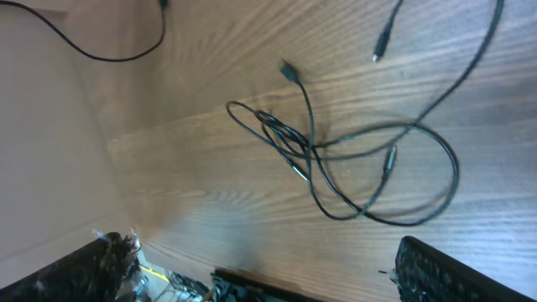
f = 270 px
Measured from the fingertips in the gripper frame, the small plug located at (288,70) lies three centimetres right, one centimetre up and thirty-two centimetres forward.
